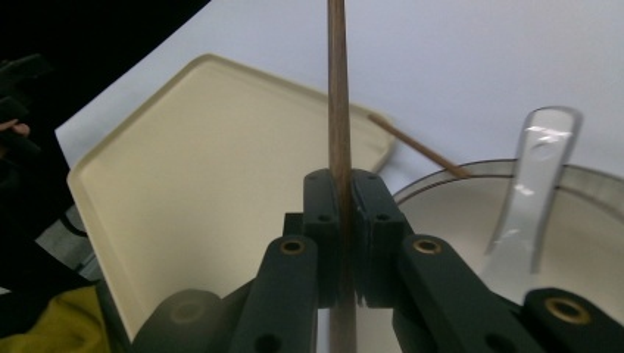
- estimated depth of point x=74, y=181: 420 mm.
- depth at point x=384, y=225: 75 mm.
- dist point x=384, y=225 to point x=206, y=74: 458 mm.
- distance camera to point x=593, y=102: 216 mm.
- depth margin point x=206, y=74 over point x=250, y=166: 153 mm.
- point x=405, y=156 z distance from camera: 252 mm.
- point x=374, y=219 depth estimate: 75 mm.
